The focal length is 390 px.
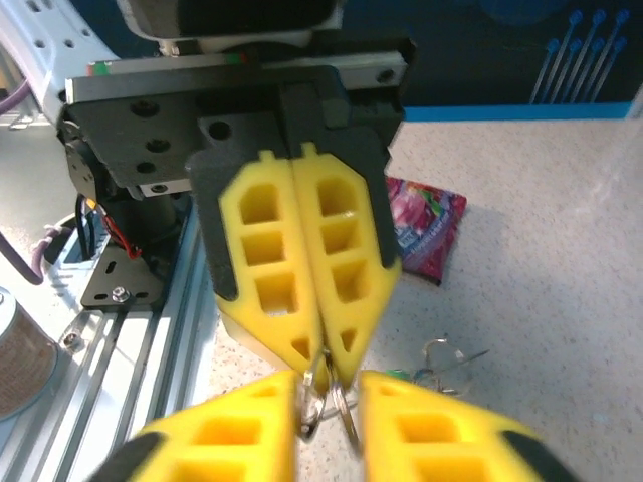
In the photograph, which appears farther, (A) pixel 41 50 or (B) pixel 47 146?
(B) pixel 47 146

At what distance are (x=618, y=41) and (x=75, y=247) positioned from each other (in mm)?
822

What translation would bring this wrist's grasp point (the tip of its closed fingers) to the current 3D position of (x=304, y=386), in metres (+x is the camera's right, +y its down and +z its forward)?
(-0.006, 0.001, 0.005)

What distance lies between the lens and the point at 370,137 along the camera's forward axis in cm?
11.2

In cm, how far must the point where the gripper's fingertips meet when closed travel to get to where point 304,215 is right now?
4.4

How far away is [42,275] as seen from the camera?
14.28 inches

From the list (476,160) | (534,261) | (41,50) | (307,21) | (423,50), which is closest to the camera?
(307,21)

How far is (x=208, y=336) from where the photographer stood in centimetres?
32.6

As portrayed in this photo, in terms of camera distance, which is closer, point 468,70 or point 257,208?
point 257,208

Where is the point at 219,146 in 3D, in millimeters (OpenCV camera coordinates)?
(-28, -27, 106)

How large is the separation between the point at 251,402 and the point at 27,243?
0.443 m

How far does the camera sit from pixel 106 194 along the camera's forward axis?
0.330m

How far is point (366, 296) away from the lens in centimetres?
10.7

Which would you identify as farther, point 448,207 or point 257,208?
point 448,207

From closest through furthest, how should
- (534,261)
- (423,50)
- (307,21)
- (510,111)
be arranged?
1. (307,21)
2. (534,261)
3. (423,50)
4. (510,111)

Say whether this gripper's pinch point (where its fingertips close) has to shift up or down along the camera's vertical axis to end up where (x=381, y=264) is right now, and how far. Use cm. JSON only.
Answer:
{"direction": "up", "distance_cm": 2.9}

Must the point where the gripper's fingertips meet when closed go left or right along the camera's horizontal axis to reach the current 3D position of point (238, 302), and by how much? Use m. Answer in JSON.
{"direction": "left", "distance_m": 0.022}

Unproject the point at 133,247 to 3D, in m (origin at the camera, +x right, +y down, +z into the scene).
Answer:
(-0.180, 0.002, 0.370)

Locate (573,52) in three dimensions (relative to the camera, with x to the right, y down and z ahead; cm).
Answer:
(40.2, -30.9, 62.5)

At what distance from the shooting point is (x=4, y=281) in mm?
364

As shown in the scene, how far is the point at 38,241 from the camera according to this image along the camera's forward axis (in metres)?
0.408

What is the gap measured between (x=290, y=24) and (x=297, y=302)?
70 millimetres

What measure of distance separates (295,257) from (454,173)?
45.0cm

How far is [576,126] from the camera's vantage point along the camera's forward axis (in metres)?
0.609

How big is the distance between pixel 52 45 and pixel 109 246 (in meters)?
0.179

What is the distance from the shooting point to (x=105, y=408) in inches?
11.00

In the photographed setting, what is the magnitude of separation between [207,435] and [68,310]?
1.101 ft
